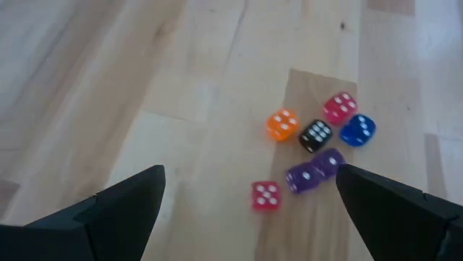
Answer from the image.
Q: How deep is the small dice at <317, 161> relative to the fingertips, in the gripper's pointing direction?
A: 1.6 cm
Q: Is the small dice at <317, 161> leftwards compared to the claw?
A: no
